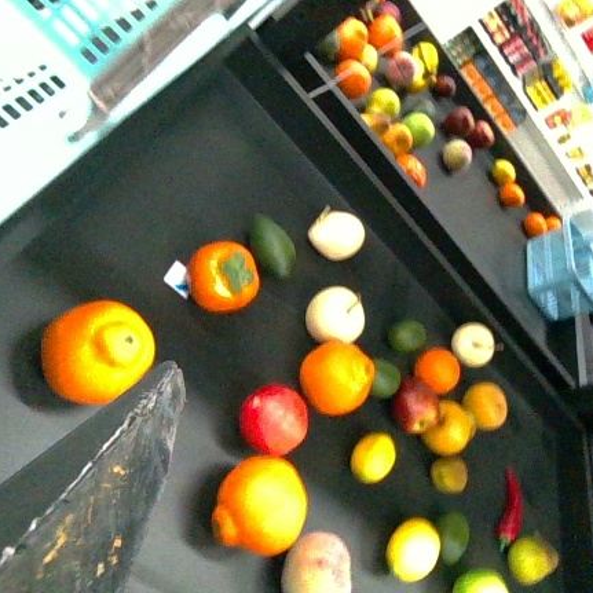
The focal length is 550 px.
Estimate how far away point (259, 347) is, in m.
0.722
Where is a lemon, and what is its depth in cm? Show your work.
Location: (373, 456)
Endpoints: (373, 434), (373, 482)
Size in pixels = 482 − 434 = 48 px
Actual size ≈ 6.3 cm
Distance = focal length × actual size ÷ size in pixels = 550 × 6.3 ÷ 48 = 72.2 cm
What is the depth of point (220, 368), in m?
0.663
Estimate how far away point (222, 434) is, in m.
0.628
